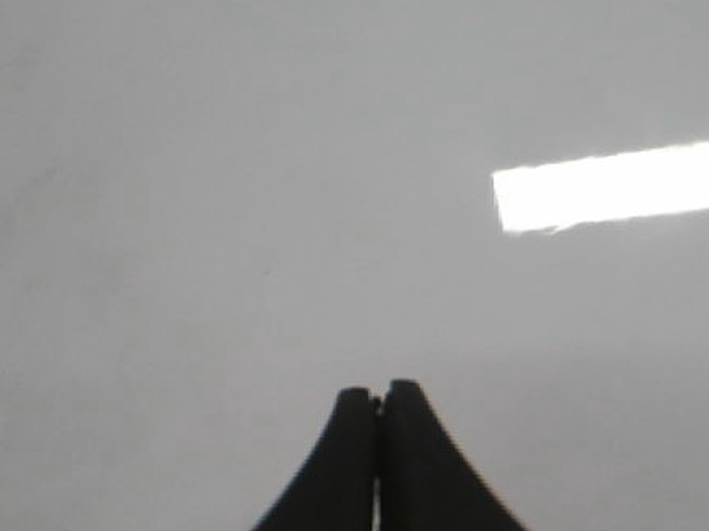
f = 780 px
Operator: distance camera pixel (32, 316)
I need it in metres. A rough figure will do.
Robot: 0.35 m
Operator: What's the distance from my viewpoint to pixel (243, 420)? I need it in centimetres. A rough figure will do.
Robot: 30 cm
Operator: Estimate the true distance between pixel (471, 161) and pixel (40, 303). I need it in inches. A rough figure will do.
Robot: 8 in
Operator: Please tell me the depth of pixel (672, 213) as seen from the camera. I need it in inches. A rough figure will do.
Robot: 11 in
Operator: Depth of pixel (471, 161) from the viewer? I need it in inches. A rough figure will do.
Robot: 12 in
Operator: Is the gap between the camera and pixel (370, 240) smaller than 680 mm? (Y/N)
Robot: Y
